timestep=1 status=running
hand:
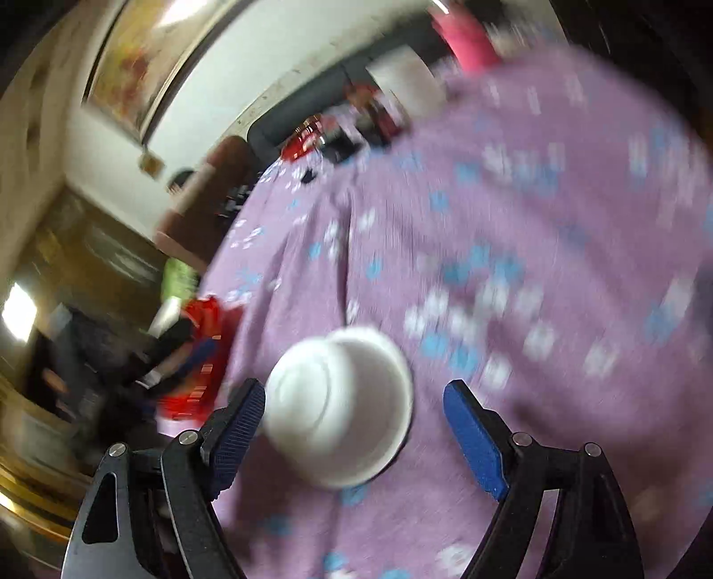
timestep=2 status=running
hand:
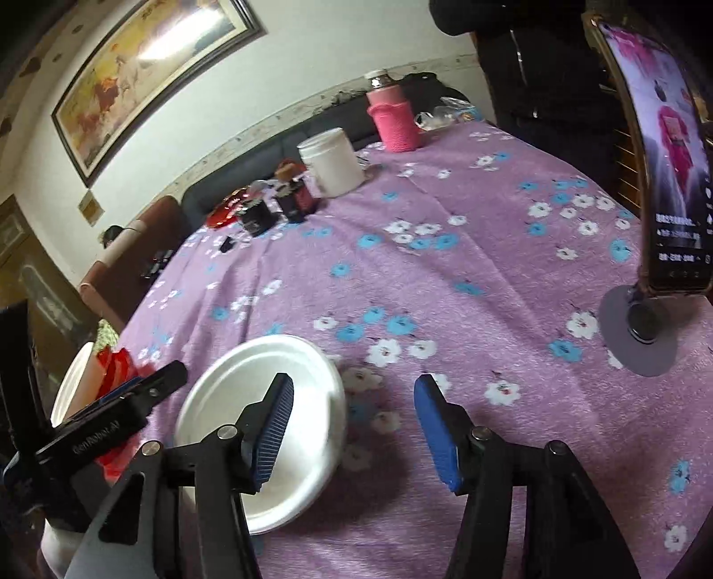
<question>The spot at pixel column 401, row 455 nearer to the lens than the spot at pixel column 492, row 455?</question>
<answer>no</answer>
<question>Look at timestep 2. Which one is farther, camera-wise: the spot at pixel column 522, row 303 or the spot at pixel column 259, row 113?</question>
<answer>the spot at pixel column 259, row 113</answer>
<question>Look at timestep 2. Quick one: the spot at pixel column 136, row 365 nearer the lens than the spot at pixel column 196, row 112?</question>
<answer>yes</answer>
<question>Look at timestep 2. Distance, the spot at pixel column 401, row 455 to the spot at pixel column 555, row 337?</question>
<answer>12.8 cm</answer>
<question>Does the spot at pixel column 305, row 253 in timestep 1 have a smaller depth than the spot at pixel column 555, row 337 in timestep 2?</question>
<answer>no</answer>
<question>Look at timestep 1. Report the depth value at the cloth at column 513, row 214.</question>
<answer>18.7 cm</answer>
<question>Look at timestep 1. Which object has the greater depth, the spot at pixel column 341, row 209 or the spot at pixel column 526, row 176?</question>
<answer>the spot at pixel column 341, row 209</answer>
